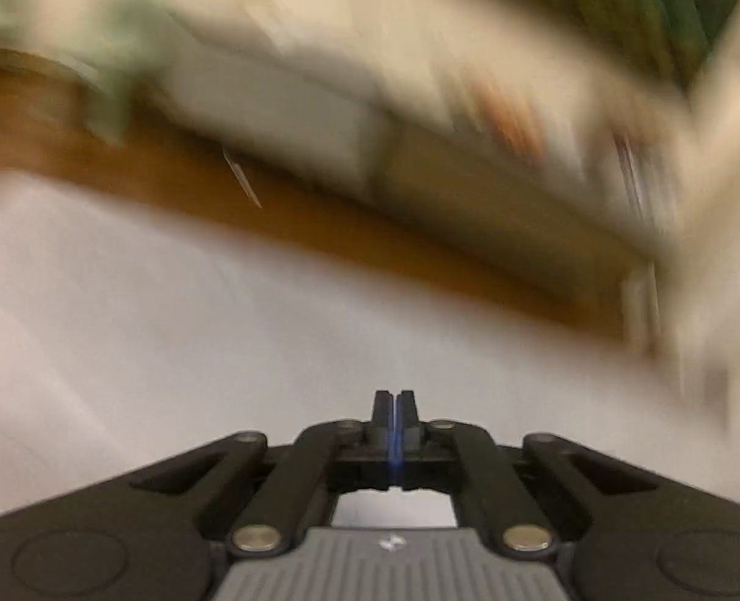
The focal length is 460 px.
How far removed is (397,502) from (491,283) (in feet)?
4.255

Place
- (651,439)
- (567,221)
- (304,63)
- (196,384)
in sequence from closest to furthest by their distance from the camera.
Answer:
(196,384)
(651,439)
(304,63)
(567,221)

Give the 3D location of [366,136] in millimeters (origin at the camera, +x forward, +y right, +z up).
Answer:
(1261, -13, 471)

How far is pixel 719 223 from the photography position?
1.585 m

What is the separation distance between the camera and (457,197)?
135.0 centimetres

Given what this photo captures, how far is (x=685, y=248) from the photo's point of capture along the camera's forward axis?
177.1 cm

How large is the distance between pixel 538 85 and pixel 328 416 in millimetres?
1525

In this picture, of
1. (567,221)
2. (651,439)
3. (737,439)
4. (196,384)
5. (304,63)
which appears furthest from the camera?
(567,221)

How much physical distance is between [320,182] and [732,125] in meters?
1.703

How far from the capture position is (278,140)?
128.4 centimetres

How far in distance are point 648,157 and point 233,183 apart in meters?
1.560

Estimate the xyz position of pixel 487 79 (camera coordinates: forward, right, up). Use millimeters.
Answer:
(1435, 403, 777)

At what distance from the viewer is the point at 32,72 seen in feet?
4.553

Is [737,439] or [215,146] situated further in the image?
[215,146]

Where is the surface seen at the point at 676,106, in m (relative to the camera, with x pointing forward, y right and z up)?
(1.298, 1.118, 0.720)

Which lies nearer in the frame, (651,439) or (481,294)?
(651,439)

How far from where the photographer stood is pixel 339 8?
1318 mm

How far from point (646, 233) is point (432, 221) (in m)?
0.745

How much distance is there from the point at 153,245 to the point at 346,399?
0.218 meters

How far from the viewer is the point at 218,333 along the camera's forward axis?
34.1 centimetres

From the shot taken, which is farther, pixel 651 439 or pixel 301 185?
pixel 301 185

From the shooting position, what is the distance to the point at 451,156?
1.270 m

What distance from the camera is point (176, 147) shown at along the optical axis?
138.9cm
